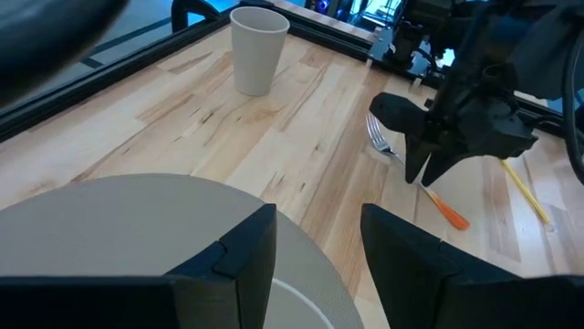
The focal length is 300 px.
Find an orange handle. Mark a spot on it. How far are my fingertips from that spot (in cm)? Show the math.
Where the fingertips would meet: pixel (321, 219), depth ~ 11.0 cm
Orange handle: pixel (453, 216), depth ~ 37.6 cm
Forward = object depth - fingertip depth = 37.6 - 11.0 = 26.6 cm
Right of the fingertips ~ 19.4 cm
Down from the fingertips ~ 4.3 cm
Distance = sqrt(forward**2 + right**2 + down**2) = sqrt(26.6**2 + 19.4**2 + 4.3**2) = 33.2 cm
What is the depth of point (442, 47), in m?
0.590
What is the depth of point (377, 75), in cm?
60.9
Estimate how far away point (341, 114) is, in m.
0.485
